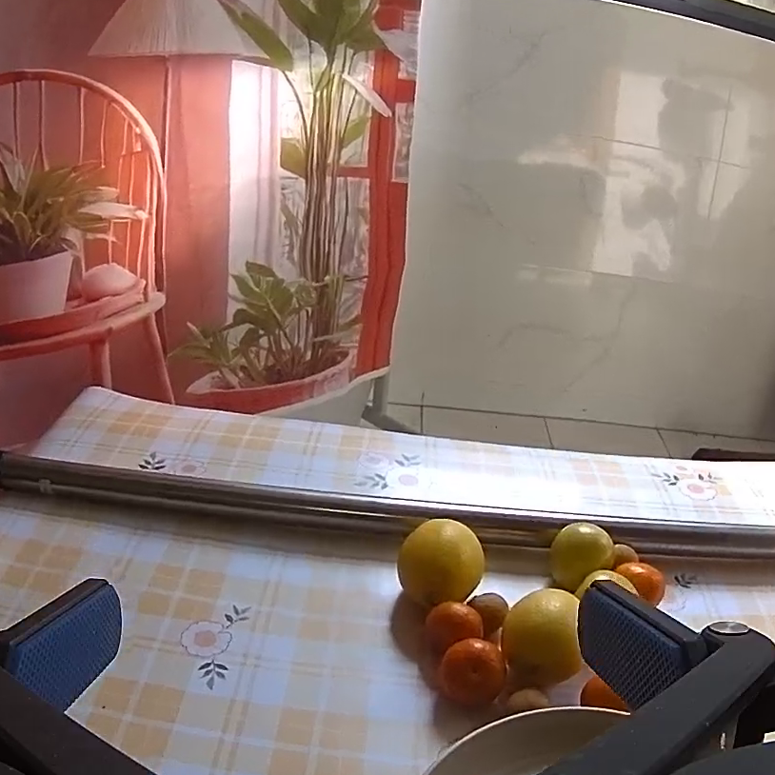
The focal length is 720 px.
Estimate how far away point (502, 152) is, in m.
1.401
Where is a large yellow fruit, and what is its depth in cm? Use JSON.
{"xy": [442, 563], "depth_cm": 43.5}
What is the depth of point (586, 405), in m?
1.670
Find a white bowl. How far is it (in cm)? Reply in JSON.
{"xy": [505, 751], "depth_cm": 34.1}
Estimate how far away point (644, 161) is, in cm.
138.1
